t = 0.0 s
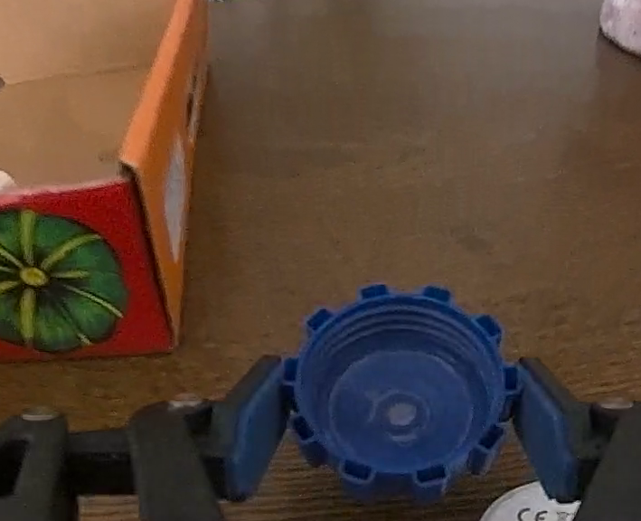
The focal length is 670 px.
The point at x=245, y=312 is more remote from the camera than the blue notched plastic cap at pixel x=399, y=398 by 87 mm.
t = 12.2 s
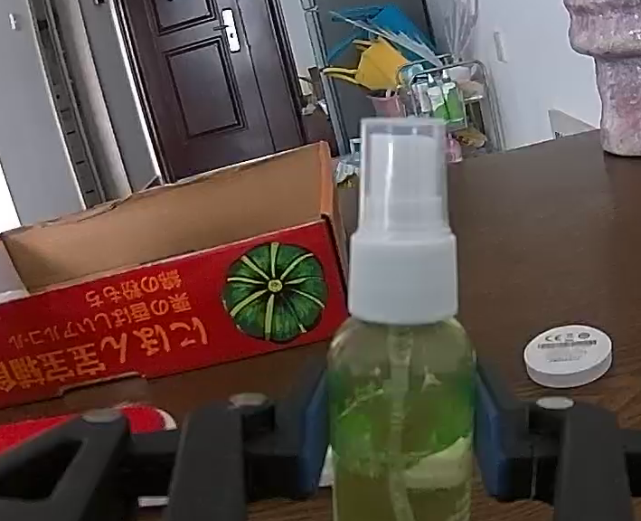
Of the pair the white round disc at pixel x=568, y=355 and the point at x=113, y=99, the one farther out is the point at x=113, y=99.
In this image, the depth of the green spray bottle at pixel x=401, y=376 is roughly 114 mm.
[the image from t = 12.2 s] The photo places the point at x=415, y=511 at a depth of 118 mm.
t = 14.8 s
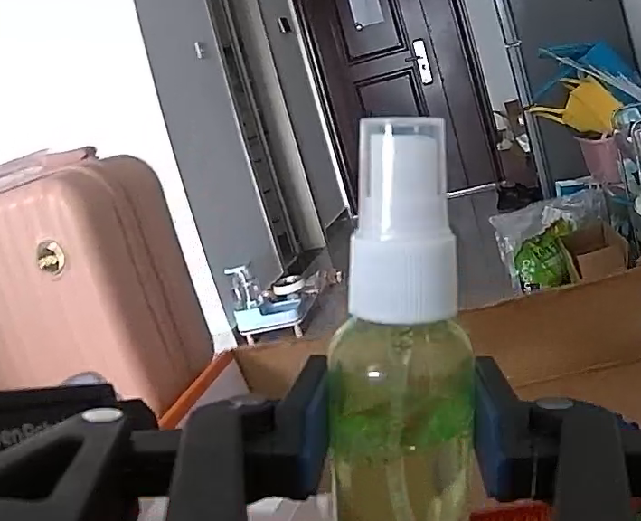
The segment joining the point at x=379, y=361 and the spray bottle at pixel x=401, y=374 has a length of 4 mm.
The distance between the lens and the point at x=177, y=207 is 2850 mm.
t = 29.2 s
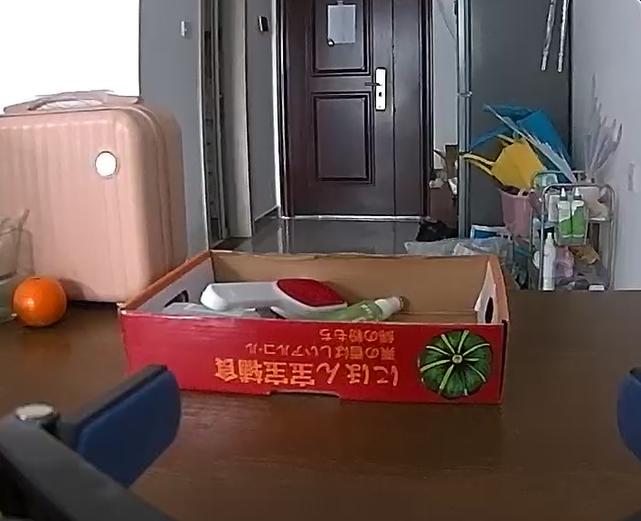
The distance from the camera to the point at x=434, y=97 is 4802 mm.
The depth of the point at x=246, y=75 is 4382 mm.
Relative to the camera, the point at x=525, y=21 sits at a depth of 2962 mm.
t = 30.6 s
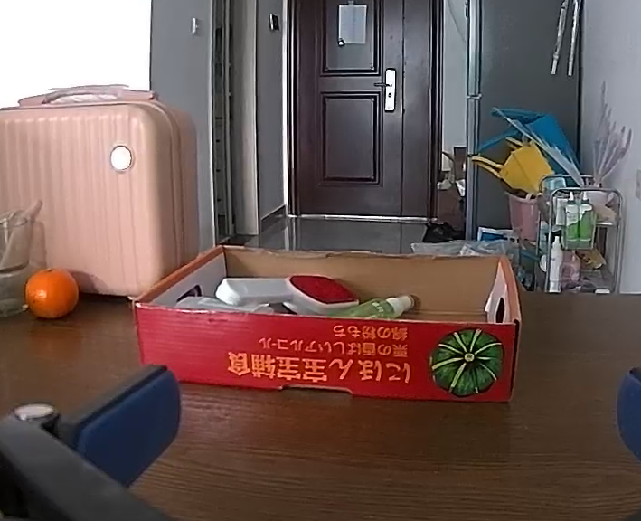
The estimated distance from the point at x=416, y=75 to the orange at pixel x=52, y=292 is 4416 mm.
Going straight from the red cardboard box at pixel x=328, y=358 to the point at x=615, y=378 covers 257 mm.
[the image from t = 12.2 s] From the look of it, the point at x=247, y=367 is 377 mm from the camera.
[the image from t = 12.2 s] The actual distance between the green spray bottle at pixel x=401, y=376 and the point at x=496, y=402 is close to 17 mm.
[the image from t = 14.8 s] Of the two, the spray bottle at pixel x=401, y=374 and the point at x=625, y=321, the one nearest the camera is the spray bottle at pixel x=401, y=374.
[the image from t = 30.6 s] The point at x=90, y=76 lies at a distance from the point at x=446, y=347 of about 2886 mm.
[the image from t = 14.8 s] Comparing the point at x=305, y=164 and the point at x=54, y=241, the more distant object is the point at x=305, y=164.
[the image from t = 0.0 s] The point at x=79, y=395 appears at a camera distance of 205 mm.
